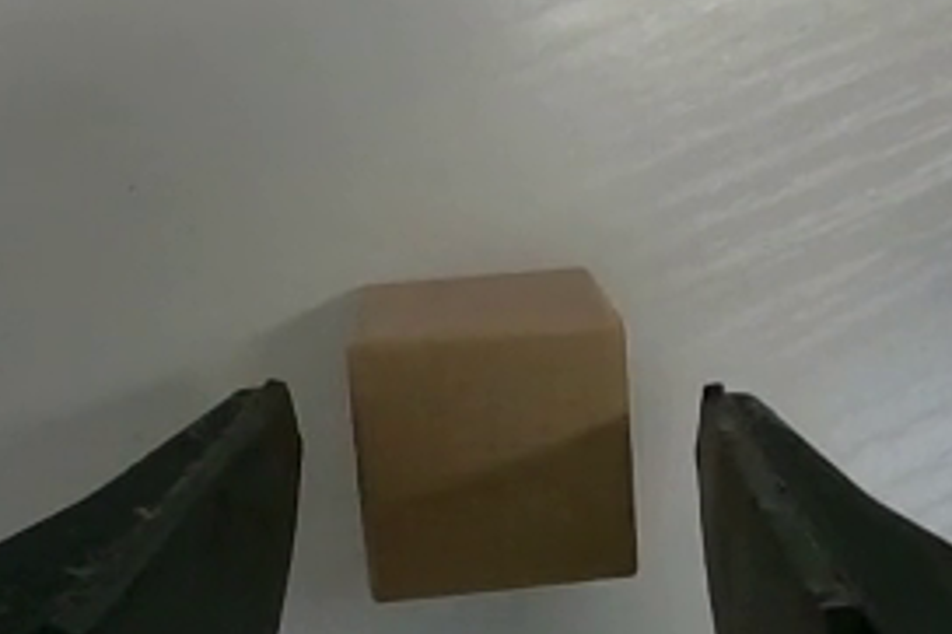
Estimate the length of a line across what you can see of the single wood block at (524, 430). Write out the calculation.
True size ≈ 2.9 cm
Endpoints: (353, 446), (629, 421)
Apparent size = √((629 - 353)² + (446 - 421)²) = 277 px
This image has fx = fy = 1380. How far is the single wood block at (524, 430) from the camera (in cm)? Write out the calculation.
Distance from the camera = focal length × true size / apparent size = 1380 × 2.9 / 277 = 14.4 cm
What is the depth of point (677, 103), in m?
0.171
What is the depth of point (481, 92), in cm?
16.9
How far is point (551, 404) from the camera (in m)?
0.143
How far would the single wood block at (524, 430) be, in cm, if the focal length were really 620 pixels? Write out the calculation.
Distance from the camera = focal length × true size / apparent size = 620 × 2.9 / 277 = 6.5 cm
